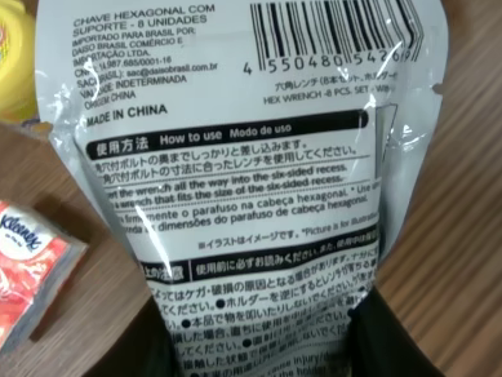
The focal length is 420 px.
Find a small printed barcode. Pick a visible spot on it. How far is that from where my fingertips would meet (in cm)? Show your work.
Where the fingertips would meet: pixel (263, 293), depth: about 9.5 cm
Small printed barcode: pixel (332, 27), depth: about 7.4 cm
Ahead = object depth - fingertip depth = 7.4 - 9.5 = -2.1 cm
Right of the fingertips: about 1.2 cm
Down from the fingertips: about -5.4 cm
Straight-line distance = sqrt(ahead^2 + right^2 + down^2) = sqrt((-2.1)^2 + 1.2^2 + (-5.4)^2) = 5.9 cm
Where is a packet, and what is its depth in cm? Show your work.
Location: (243, 40)
Edge pixels: (57, 151), (425, 151)
Size in pixels = 425 - 57 = 368 px
Actual size: about 6.4 cm
Distance = focal length * actual size / size in pixels = 420 * 6.4 / 368 = 7.3 cm
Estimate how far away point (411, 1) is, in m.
0.078
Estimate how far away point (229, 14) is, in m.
0.072
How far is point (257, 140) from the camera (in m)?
0.068
